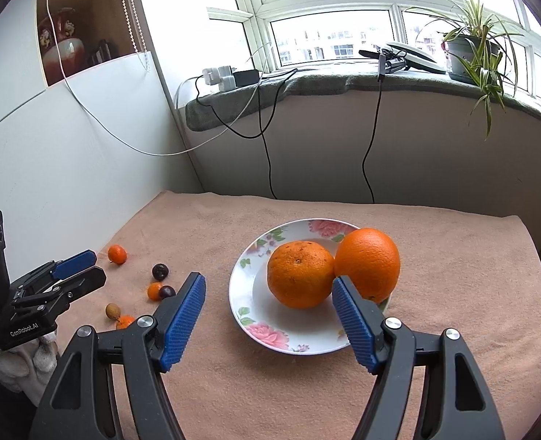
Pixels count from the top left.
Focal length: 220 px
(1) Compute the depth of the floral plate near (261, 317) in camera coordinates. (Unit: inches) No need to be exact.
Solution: Approx. 9 in
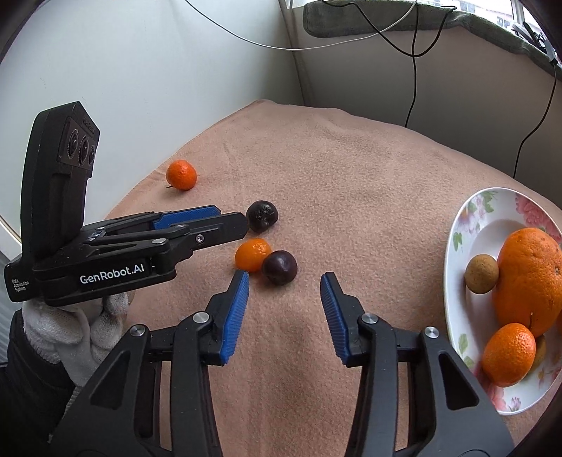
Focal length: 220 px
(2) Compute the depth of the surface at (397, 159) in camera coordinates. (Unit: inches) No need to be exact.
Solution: Approx. 8 in
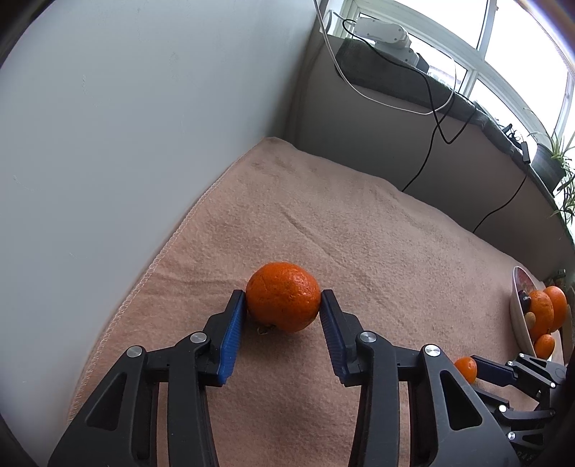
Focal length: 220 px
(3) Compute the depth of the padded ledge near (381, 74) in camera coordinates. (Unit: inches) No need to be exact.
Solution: Approx. 11 in
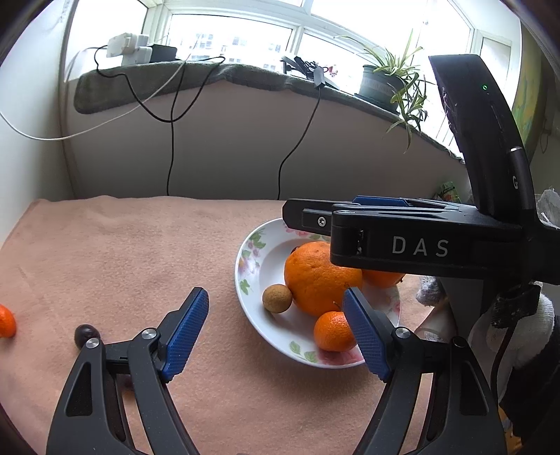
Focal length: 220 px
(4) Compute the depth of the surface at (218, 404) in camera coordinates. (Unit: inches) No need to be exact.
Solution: Approx. 5 in
